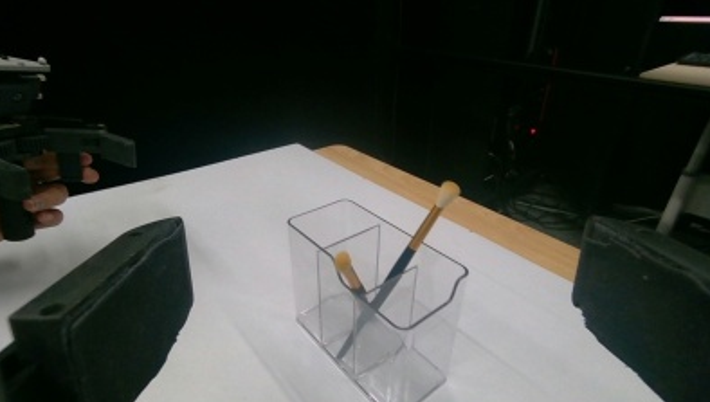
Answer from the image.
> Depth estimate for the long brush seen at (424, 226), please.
Maybe 27.1 centimetres.
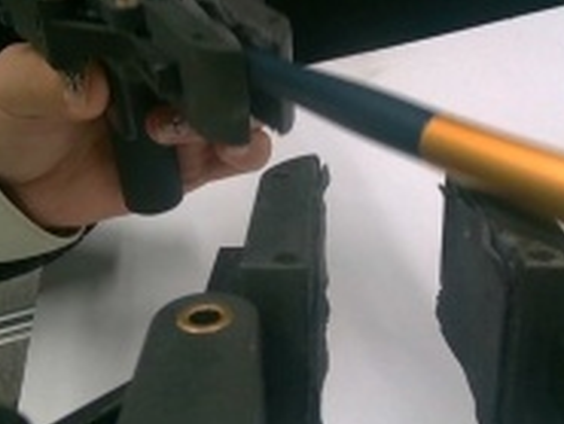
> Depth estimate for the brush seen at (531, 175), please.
Maybe 7.0 centimetres.
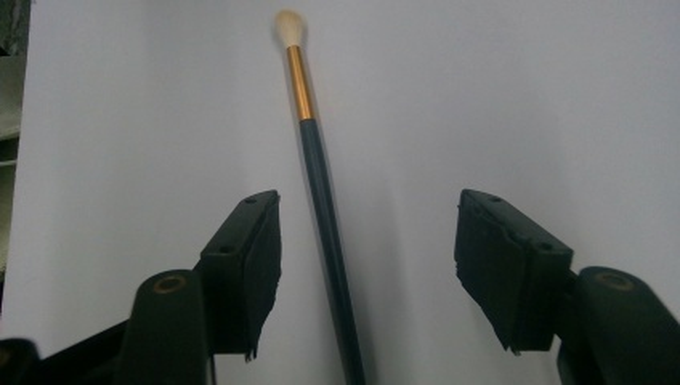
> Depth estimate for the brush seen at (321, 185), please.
Maybe 14.4 centimetres.
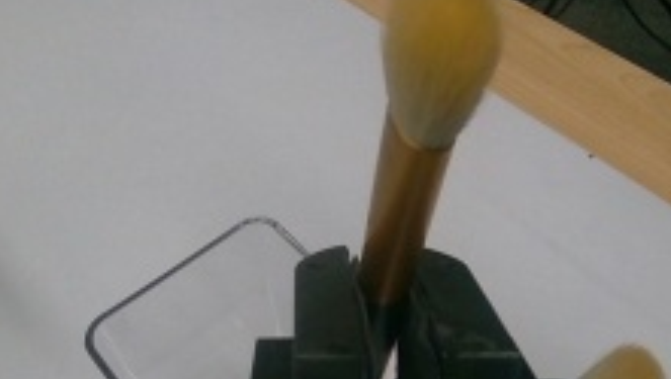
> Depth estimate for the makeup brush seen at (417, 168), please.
Maybe 7.8 centimetres.
